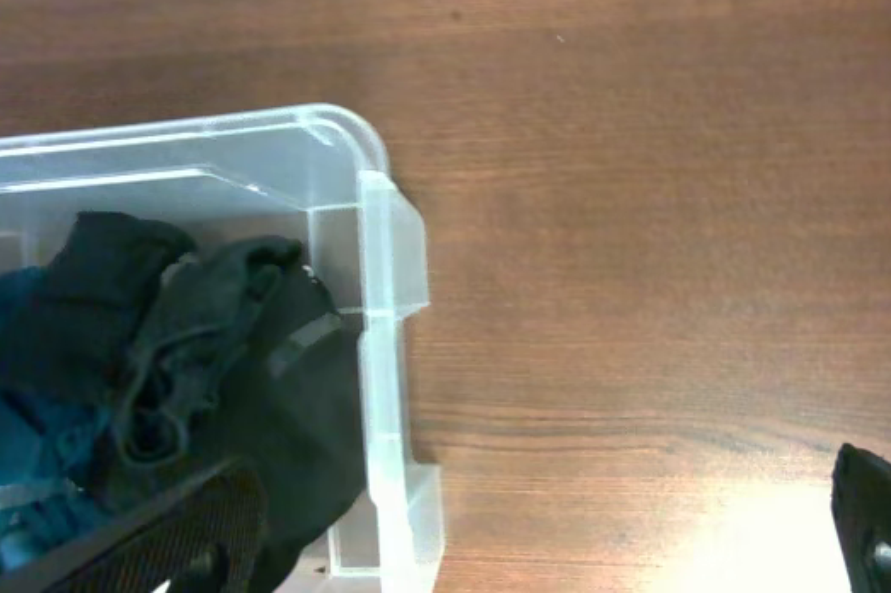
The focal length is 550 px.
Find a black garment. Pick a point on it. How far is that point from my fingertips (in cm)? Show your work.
Where the fingertips would meet: pixel (523, 487), depth ≈ 9.5 cm
Black garment: pixel (62, 339), depth ≈ 29.3 cm
Forward = object depth - fingertip depth = 29.3 - 9.5 = 19.8 cm
Right of the fingertips ≈ -24.8 cm
Down from the fingertips ≈ -0.5 cm
Total distance = √(forward² + right² + down²) = √(19.8² + (-24.8)² + (-0.5)²) = 31.7 cm
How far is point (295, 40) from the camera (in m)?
0.37
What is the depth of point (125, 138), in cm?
23.6
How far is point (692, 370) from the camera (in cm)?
34.7
